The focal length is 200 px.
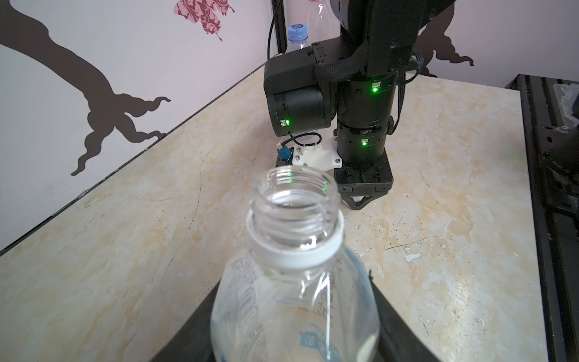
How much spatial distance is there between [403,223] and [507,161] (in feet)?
0.784

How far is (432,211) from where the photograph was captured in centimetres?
31.4

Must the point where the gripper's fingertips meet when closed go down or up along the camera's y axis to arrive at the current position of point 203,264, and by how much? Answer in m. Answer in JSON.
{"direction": "down", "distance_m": 0.074}

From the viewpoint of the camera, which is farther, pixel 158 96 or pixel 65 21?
pixel 158 96

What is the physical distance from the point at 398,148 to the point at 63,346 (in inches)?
22.45

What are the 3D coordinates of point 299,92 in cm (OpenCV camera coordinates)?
(0.7, -6.9, 18.6)

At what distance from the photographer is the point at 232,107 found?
22.05 inches

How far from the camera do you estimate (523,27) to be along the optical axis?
0.476 m

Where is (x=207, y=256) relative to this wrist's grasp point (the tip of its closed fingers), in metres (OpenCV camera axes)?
(-0.127, 0.067, 0.207)

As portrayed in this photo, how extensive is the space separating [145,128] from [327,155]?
1.583 feet

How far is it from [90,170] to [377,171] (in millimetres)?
573

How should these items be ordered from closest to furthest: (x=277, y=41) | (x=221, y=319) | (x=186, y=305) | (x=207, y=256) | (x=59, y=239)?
(x=221, y=319) < (x=186, y=305) < (x=207, y=256) < (x=59, y=239) < (x=277, y=41)

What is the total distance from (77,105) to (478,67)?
965 mm

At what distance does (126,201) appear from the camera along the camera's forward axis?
0.384 metres

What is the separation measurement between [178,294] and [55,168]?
1.215 feet

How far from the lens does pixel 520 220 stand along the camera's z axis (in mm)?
291

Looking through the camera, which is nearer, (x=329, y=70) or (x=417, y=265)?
(x=329, y=70)

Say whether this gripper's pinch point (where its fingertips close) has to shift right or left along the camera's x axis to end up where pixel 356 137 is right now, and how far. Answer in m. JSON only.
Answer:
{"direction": "right", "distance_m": 0.069}

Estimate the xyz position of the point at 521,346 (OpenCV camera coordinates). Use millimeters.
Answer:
(240, 169, 211)

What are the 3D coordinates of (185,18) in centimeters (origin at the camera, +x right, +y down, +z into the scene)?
(-26.8, -36.4, 50.9)

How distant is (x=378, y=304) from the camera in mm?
75

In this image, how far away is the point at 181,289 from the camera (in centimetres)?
27.6

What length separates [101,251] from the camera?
32.4 cm

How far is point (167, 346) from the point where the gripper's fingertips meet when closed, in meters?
0.052

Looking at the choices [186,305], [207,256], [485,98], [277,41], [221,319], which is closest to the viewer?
[221,319]

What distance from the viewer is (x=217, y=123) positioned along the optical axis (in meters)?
0.517

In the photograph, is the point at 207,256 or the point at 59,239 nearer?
the point at 207,256
